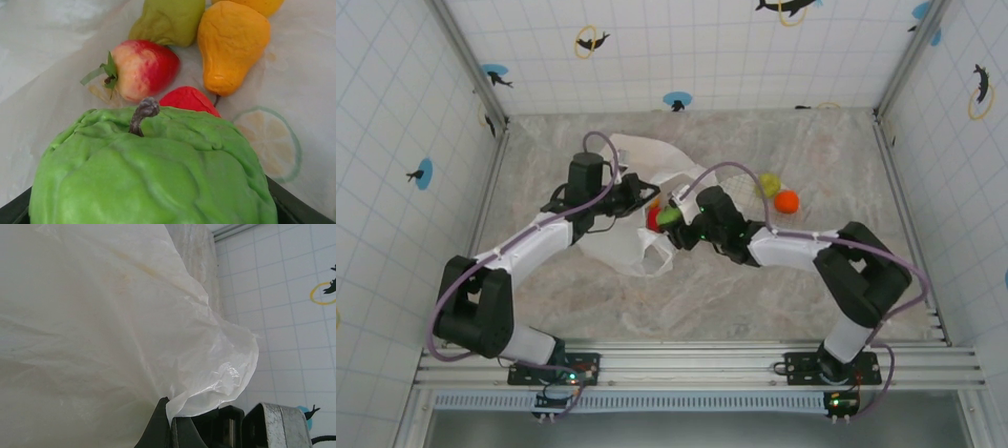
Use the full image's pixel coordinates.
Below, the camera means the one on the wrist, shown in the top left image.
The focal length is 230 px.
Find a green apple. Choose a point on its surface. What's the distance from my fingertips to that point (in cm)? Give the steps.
Where the fingertips would meet: pixel (155, 170), depth ~ 9.5 cm
Green apple: pixel (148, 180), depth ~ 5.6 cm
Forward = object depth - fingertip depth = 5.6 - 9.5 = -3.9 cm
Right of the fingertips ~ -0.3 cm
Down from the fingertips ~ -1.2 cm
Total distance = sqrt(forward**2 + right**2 + down**2) = sqrt((-3.9)**2 + (-0.3)**2 + (-1.2)**2) = 4.1 cm
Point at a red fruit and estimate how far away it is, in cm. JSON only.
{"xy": [189, 101], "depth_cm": 16.9}
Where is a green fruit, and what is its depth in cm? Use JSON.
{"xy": [172, 13], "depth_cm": 22.0}
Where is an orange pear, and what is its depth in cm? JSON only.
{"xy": [232, 45], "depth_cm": 19.2}
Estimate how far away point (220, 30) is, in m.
0.20
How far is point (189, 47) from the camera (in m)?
0.26
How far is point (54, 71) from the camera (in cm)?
26.7
